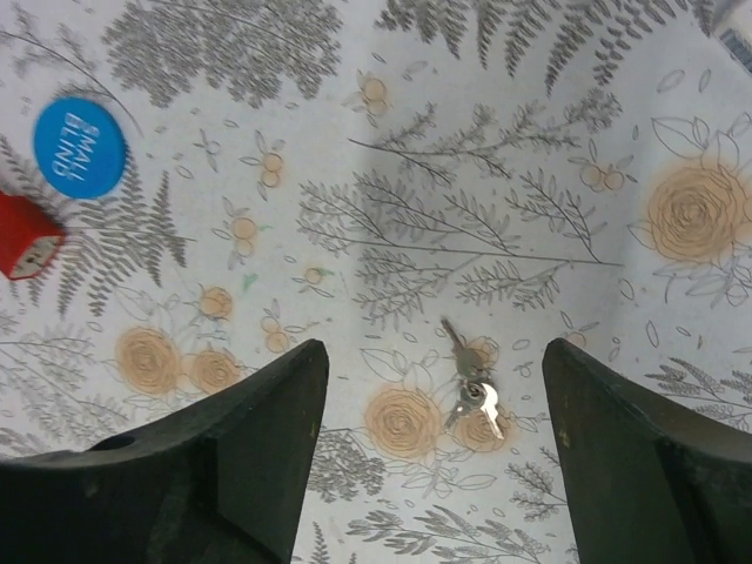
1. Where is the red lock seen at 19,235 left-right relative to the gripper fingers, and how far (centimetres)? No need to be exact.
21 to the left
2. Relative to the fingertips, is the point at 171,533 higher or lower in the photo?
lower
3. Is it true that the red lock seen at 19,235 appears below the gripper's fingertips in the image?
no
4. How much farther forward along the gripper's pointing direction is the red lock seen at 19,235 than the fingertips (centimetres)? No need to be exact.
10
